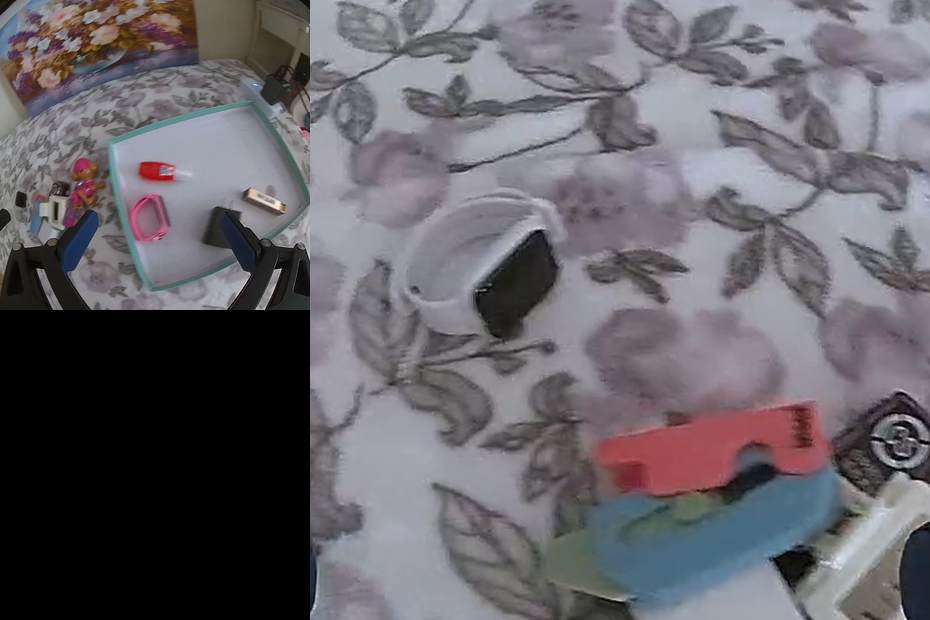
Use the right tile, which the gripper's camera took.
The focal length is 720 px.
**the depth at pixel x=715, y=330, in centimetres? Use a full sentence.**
The range from the camera to pixel x=715, y=330 is 25.6 cm.

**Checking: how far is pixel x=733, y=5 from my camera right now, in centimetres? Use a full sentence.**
The depth of pixel x=733, y=5 is 34.1 cm.

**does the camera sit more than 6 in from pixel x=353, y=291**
yes

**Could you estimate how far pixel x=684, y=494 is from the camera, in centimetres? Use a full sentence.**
Pixel x=684, y=494 lies at roughly 19.5 cm from the camera.

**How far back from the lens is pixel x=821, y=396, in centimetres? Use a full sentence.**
Along the camera's viewing axis, pixel x=821, y=396 is 24.5 cm out.

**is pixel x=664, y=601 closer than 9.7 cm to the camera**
no

